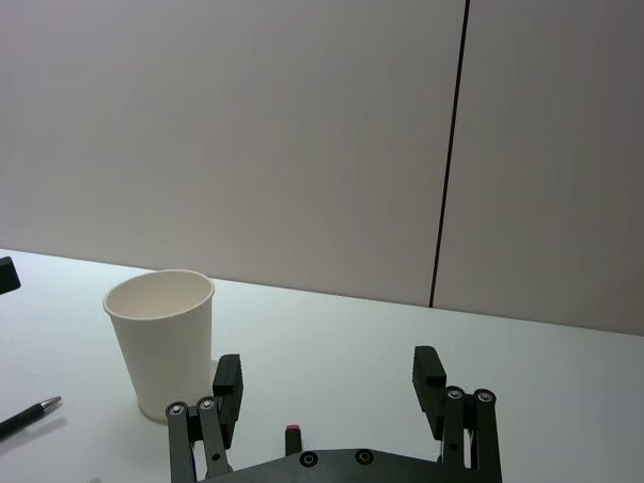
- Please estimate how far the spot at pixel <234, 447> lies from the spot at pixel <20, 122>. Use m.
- 0.560 m
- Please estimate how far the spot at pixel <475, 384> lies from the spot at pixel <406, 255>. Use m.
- 0.178 m
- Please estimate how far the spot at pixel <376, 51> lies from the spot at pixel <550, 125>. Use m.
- 0.202 m
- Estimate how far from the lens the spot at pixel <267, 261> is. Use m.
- 0.603 m
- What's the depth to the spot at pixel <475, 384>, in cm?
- 43.2 cm
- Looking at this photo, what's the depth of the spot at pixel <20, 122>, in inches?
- 23.6 in
